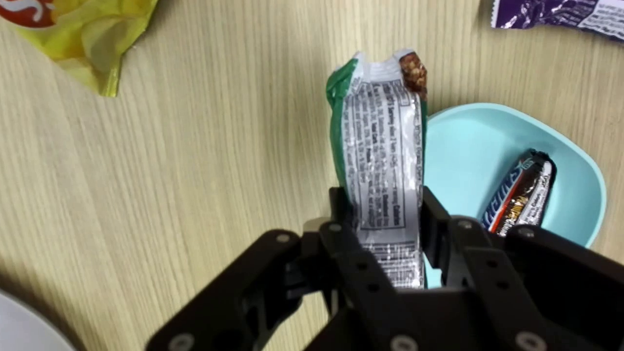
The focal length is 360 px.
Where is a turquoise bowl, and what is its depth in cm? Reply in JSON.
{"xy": [468, 146], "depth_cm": 26.6}
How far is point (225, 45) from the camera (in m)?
0.22
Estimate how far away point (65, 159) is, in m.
0.23
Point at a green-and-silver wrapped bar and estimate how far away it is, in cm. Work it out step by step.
Position in the image: (382, 131)
Opposite edges: (336, 168), (423, 168)
Size in pixels = 423 - 336 = 87 px
True size ~ 3.5 cm
Distance from the camera = focal length * true size / size in pixels = 360 * 3.5 / 87 = 14.5 cm
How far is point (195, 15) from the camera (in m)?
0.21
